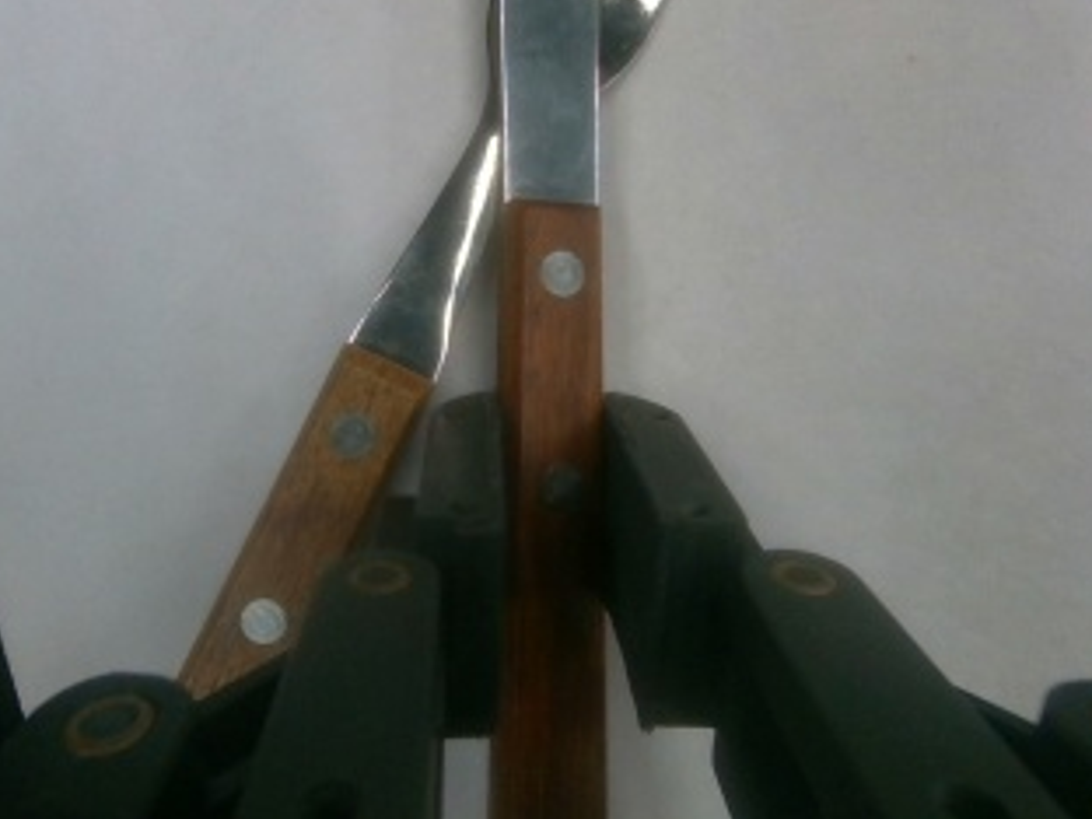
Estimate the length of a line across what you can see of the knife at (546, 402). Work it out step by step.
Physical size ~ 1.1 cm
Endpoints: (502, 402), (600, 402)
Size in pixels = 600 - 502 = 98 px
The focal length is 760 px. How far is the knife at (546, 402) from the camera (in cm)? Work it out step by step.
Distance = focal length * physical size / size in pixels = 760 * 1.1 / 98 = 8.5 cm
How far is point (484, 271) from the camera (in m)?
0.112
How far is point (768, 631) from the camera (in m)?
0.060
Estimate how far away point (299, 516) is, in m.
0.094
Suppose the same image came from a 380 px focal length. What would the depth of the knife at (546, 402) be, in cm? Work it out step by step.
Distance = focal length * physical size / size in pixels = 380 * 1.1 / 98 = 4.3 cm
